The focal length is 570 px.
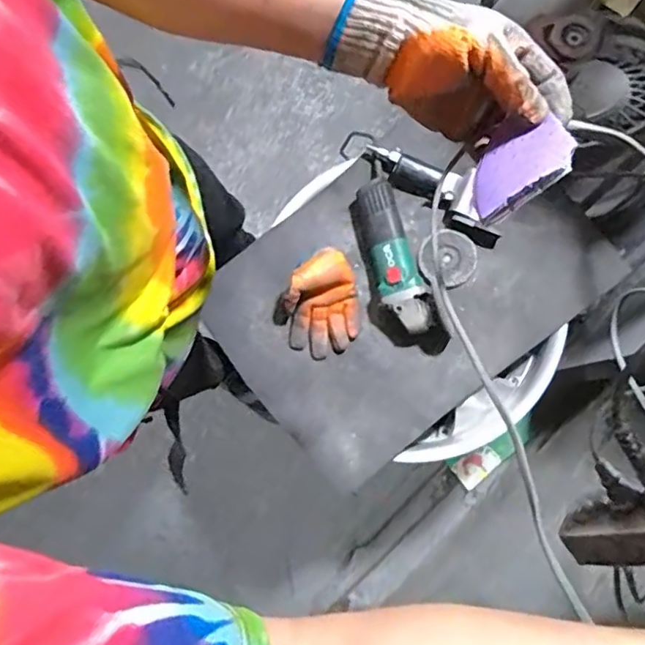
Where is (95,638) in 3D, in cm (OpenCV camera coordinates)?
(-7.6, 10.7, 20.7)

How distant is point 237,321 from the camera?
0.894 metres

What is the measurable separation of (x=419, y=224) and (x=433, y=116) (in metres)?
0.494

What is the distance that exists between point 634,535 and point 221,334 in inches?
24.29

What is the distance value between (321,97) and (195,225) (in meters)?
0.960

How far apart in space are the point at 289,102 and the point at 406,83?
1034 millimetres

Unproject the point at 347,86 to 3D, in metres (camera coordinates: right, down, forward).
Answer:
(0.067, -0.580, 1.378)

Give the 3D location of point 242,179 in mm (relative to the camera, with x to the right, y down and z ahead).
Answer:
(-179, -340, 1355)

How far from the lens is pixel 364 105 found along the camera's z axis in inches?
53.67

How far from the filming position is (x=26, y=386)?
0.360 meters

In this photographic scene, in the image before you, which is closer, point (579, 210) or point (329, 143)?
point (579, 210)

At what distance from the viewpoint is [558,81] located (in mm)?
389

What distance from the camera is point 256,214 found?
1.363 m

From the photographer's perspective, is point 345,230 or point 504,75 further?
point 345,230

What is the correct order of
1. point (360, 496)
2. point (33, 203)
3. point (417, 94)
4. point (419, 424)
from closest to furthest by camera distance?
1. point (33, 203)
2. point (417, 94)
3. point (419, 424)
4. point (360, 496)

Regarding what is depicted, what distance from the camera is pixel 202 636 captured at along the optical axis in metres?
0.227

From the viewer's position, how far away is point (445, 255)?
35.67 inches

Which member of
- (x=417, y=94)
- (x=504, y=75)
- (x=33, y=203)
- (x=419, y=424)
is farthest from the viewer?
(x=419, y=424)

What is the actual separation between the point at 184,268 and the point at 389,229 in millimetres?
406

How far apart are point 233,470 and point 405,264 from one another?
63.1cm

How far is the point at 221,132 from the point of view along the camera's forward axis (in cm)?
134.1

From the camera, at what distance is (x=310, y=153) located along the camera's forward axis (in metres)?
1.357

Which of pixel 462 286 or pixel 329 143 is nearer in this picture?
pixel 462 286
